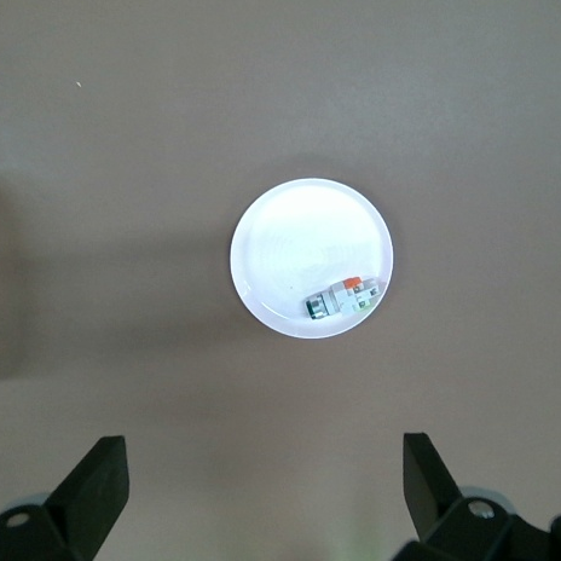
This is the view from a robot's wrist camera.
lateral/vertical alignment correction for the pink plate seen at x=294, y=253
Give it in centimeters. Right: 1.2 centimetres, up: 3.8 centimetres
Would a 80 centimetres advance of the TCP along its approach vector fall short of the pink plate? No
